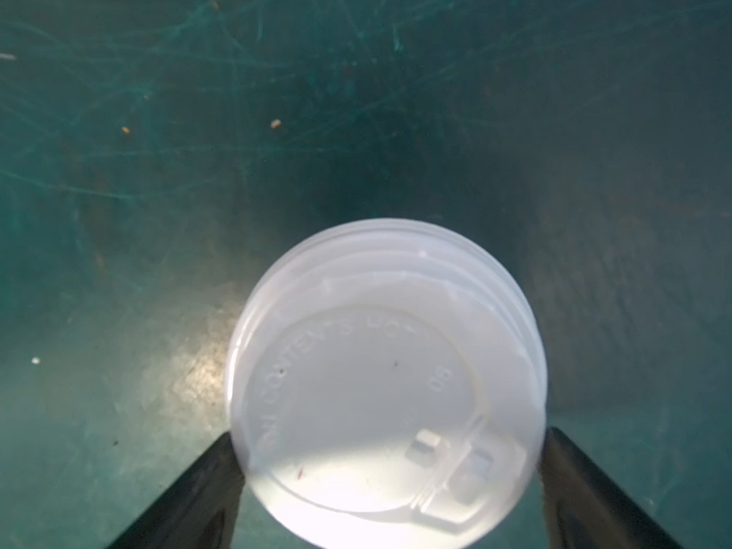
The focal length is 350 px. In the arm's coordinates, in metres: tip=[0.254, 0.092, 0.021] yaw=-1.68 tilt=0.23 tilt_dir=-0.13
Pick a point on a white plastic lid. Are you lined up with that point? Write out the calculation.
White plastic lid: pixel (387, 371)
Going straight down, the gripper lands at: (382, 462)
Error right in the image: about 0.000 m
Error up in the image: about 0.028 m
Image right, in the arm's axes = (cos(yaw), sin(yaw)) = (cos(-1.68), sin(-1.68)) = (-0.109, -0.994)
Image up, in the arm's axes = (-sin(yaw), cos(yaw)) = (0.994, -0.109)
Move = error right * image right + error up * image up = 0.000 * (-0.109, -0.994) + 0.028 * (0.994, -0.109) = (0.028, -0.003) m
New position = tip + move = (0.254, 0.092) + (0.028, -0.003) = (0.282, 0.089) m
Distance to move = sqrt(0.028^2 + (-0.003)^2) = 0.028 m
Lined up (within 0.02 m)? 0.028 >= 0.02, so no
